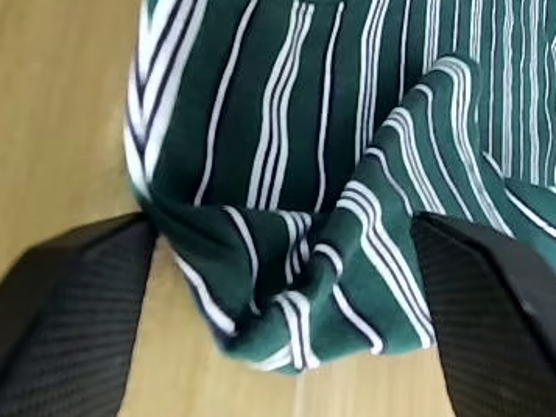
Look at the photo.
- sensor-to-point (x=80, y=187) distance: 4.2 inches
- sensor-to-point (x=438, y=109) distance: 7.4 inches
- sensor-to-T-shirt at (x=355, y=69) distance: 6.6 inches
- sensor-to-point (x=63, y=59) distance: 4.2 inches
- sensor-to-point (x=489, y=193) distance: 8.4 inches
